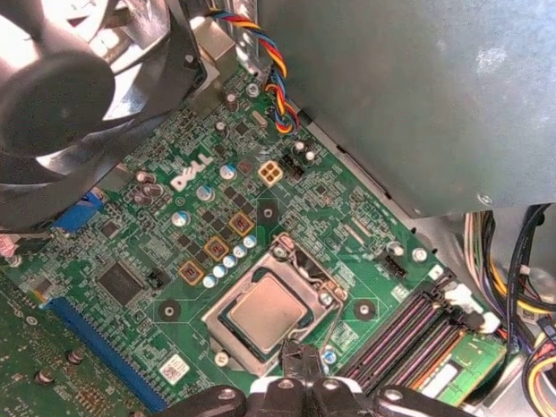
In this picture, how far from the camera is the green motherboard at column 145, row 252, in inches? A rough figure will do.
about 8 inches
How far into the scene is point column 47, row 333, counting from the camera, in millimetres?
about 163 millimetres
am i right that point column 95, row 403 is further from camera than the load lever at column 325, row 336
no
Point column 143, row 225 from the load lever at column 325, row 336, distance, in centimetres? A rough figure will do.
about 12 centimetres
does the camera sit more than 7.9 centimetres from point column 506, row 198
yes
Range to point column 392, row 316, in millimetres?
about 196 millimetres
